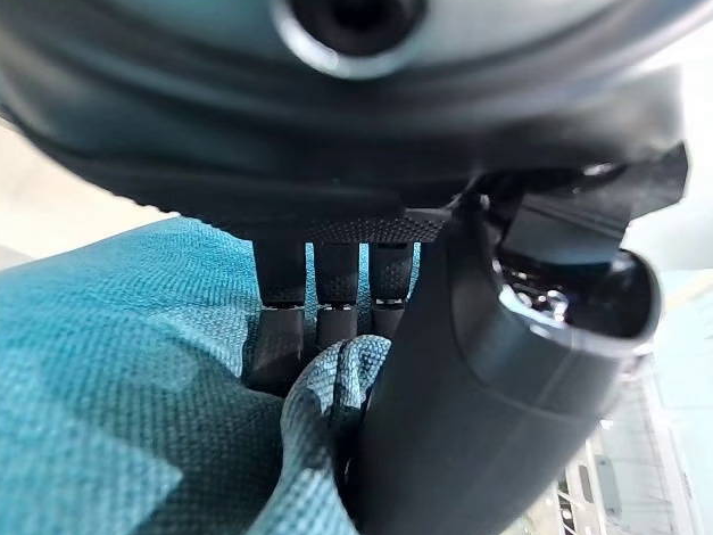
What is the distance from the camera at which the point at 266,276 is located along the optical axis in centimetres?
10.9

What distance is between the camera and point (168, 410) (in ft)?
0.260

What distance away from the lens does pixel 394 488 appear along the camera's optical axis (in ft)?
0.235

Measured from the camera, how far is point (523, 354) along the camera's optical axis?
5.2 centimetres

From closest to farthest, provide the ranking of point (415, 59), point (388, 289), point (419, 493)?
point (415, 59)
point (419, 493)
point (388, 289)

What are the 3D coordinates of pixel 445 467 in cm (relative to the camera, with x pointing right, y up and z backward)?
(1.7, -3.9, -6.5)

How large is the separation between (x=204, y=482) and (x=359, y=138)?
7.4 centimetres

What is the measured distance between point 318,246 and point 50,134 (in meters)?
0.066

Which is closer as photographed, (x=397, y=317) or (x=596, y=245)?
(x=596, y=245)

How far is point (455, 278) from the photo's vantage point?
2.38 inches

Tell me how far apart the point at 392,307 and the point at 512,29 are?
9.7 cm

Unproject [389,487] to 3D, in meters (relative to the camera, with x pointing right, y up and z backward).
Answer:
(0.007, -0.047, -0.072)

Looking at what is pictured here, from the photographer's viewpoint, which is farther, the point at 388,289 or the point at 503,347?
the point at 388,289

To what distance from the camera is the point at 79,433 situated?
6.9 centimetres

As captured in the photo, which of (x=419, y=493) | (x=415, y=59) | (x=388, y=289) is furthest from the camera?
(x=388, y=289)

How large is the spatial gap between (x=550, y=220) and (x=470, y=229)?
1.4 centimetres

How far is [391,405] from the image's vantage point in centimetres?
7.2

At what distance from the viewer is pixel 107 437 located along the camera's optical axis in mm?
71

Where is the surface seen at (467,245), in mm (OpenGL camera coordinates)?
(20, 4, -61)

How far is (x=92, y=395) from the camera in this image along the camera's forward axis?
7.6cm

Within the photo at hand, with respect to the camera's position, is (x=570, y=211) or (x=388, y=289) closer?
(x=570, y=211)

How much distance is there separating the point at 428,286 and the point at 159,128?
0.051 m

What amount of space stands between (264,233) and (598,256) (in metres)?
0.071
